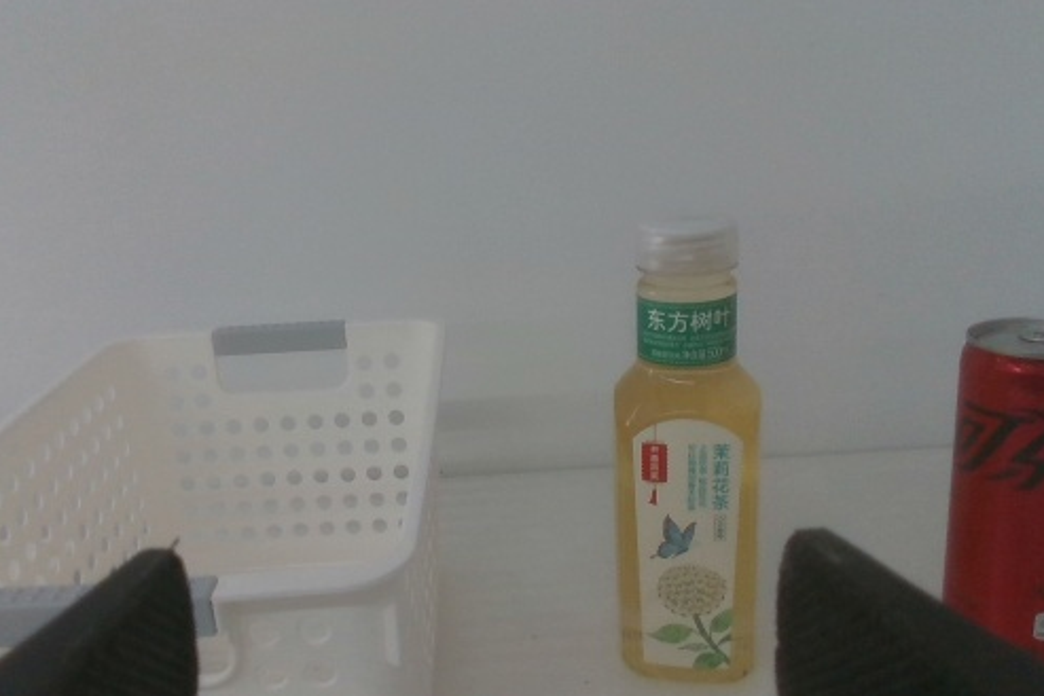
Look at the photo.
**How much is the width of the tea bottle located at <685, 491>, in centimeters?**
Probably around 5.6cm.

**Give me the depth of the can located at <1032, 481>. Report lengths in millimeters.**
The can located at <1032, 481> sits about 375mm away.

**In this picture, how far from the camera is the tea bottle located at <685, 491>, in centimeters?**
It's 39.0cm away.

